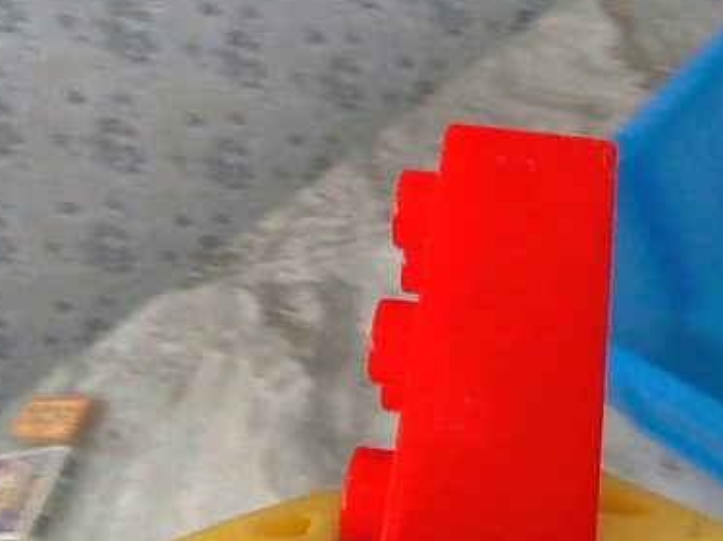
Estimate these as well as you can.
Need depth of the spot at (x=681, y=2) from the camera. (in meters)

0.532 meters

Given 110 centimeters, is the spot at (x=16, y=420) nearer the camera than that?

Yes

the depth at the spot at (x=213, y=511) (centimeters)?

42.2 centimeters

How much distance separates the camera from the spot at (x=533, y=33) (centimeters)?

60.1 centimeters

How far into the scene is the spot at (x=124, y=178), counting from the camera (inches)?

23.7 inches

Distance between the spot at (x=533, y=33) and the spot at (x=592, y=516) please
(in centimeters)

58.9 centimeters

